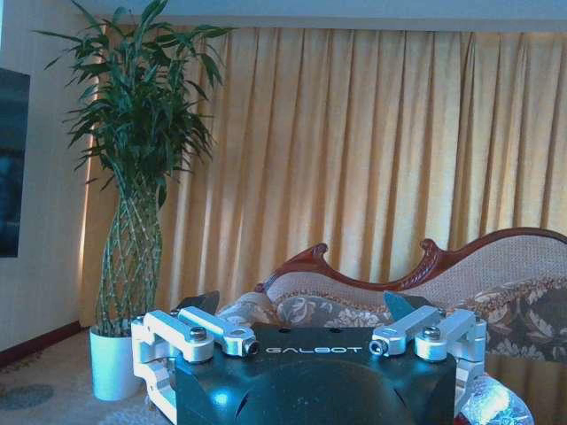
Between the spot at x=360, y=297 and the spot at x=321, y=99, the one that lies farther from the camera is the spot at x=321, y=99.
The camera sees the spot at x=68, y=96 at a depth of 2.4 m.
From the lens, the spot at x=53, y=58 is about 2.1 m away.
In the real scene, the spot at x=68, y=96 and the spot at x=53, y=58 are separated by 0.3 m, point to point.
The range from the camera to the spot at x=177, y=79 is 1.9 m.
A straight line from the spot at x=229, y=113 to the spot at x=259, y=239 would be 0.9 m long.
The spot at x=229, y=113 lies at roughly 2.5 m from the camera.
